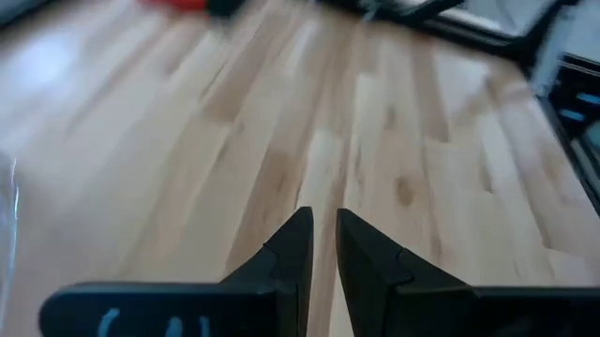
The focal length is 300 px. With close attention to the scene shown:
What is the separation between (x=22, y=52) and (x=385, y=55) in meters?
0.475

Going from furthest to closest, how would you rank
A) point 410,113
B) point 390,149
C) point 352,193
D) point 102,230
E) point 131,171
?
point 410,113
point 390,149
point 352,193
point 131,171
point 102,230

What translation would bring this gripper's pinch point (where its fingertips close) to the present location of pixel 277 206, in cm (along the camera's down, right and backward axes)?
(1.2, -3.2, -16.7)

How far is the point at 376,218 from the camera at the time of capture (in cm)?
29.0

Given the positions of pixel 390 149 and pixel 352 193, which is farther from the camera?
pixel 390 149

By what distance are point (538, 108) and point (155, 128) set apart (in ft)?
1.864

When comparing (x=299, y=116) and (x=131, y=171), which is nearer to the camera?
(x=131, y=171)

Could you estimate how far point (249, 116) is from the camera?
0.341 m

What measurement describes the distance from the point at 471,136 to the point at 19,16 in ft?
1.916

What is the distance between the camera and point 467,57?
1.798 feet

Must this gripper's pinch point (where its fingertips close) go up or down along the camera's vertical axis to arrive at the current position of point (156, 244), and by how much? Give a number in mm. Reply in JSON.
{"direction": "down", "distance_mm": 37}

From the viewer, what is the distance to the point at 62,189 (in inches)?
9.56

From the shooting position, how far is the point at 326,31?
0.500 meters

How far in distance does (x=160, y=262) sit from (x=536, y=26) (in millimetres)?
684

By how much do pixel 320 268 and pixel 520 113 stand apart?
0.426 m

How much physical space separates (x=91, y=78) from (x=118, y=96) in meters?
0.042

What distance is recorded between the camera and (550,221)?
0.337 metres

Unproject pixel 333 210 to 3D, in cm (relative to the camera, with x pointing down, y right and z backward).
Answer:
(3.6, 2.9, -28.6)

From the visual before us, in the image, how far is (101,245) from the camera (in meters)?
0.223

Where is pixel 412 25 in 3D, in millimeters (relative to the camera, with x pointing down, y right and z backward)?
(-277, 209, -572)

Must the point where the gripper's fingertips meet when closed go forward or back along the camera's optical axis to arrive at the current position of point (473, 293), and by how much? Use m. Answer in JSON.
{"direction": "back", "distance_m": 0.072}

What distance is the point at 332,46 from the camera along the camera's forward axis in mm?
474

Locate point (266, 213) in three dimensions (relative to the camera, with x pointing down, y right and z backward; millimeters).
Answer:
(37, -31, -269)

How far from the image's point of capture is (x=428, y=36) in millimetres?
570

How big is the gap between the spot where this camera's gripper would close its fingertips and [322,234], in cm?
16.2

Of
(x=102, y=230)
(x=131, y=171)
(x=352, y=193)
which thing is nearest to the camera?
(x=102, y=230)
